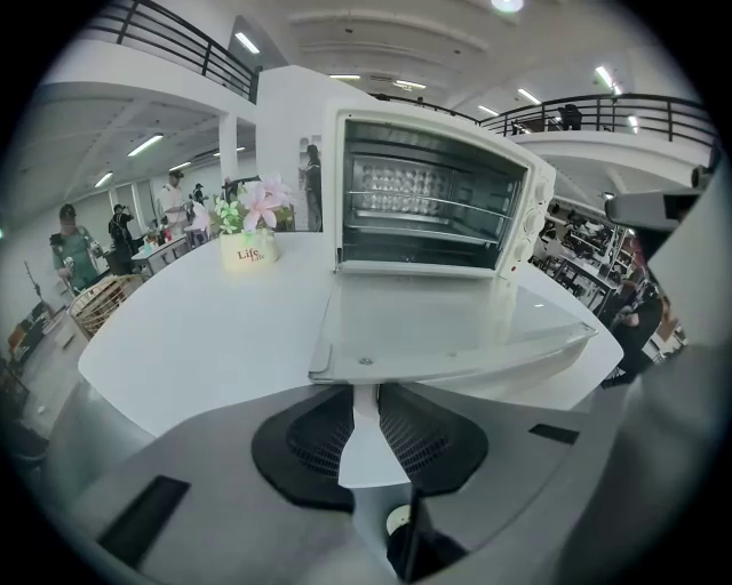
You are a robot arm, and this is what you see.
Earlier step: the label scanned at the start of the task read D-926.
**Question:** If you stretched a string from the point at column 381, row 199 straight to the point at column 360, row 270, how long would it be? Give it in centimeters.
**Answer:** 29.4 centimetres

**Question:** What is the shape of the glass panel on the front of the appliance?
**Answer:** The glass panel is roughly rectangular.

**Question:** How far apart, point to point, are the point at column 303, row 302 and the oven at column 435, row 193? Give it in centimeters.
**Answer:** 46.8 centimetres

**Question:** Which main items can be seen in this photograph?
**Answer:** The photograph shows an open toaster oven, a pot of artificial-looking flowers, a white table, black gripper fingers and several people in the background.

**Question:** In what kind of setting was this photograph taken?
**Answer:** It was taken in a large indoor workspace with white walls, ceiling lights and an upper level.

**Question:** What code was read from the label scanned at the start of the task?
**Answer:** D-926

